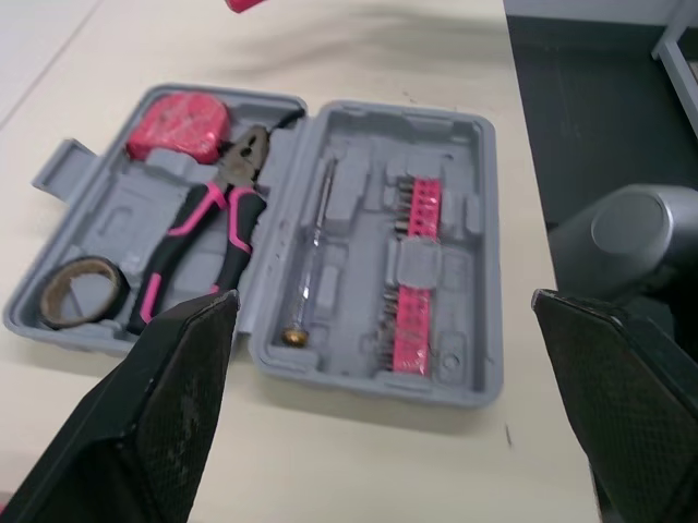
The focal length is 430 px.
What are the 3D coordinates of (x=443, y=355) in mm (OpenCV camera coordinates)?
(46, 48, 215)

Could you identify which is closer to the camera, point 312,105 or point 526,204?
point 526,204

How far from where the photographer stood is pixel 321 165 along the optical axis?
0.27 meters

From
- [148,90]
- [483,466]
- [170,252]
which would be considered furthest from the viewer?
[148,90]

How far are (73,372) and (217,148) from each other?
0.16 metres

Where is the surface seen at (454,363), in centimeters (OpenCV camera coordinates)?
(5.1, 5.1, 21.3)

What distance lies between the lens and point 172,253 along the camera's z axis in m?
0.23

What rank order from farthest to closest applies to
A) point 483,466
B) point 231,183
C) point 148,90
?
point 148,90 → point 231,183 → point 483,466

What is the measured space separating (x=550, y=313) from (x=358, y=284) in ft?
0.47

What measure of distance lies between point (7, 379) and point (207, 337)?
0.20 metres

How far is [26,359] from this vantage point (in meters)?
0.21

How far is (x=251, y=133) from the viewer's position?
0.942 ft

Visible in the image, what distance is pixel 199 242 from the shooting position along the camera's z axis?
0.24 metres

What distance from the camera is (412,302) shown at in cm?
22.0

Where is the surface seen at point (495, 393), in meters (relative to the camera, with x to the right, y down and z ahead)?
(0.065, 0.060, 0.192)

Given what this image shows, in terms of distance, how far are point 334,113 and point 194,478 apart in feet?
0.86

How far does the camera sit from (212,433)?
0.08 metres

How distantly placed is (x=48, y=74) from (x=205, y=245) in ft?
0.80

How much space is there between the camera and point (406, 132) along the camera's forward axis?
0.976ft

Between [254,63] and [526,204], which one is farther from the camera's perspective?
[254,63]

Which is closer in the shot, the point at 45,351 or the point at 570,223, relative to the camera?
the point at 45,351

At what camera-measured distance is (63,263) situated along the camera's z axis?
233mm

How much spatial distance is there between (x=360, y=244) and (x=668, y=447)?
0.19 metres
